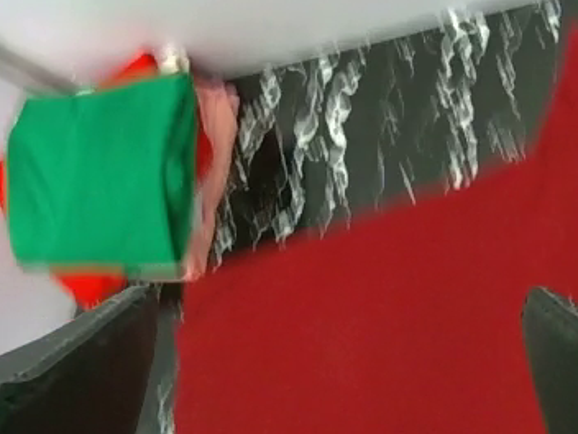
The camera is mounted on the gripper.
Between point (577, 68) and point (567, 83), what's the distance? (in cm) 1.3 cm.
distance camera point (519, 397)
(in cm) 42.7 cm.
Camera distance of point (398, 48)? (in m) 0.602 m.
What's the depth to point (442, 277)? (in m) 0.493 m.
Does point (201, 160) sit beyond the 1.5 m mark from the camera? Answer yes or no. No.
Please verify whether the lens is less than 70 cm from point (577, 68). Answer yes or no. Yes.
